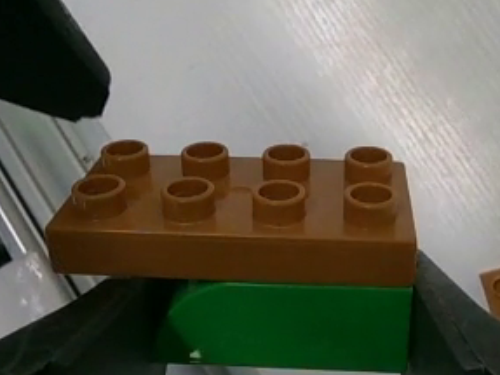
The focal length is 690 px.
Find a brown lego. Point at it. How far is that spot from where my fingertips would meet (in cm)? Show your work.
Where the fingertips would meet: at (282, 264), depth ≈ 14.9 cm
Brown lego: at (199, 215), depth ≈ 11.8 cm
Forward = object depth - fingertip depth = 11.8 - 14.9 = -3.1 cm
Right of the fingertips ≈ -1.3 cm
Down from the fingertips ≈ -1.2 cm
Distance = sqrt(forward^2 + right^2 + down^2) = sqrt((-3.1)^2 + (-1.3)^2 + (-1.2)^2) = 3.6 cm
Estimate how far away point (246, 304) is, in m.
0.12
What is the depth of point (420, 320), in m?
0.12
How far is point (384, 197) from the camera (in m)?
0.12
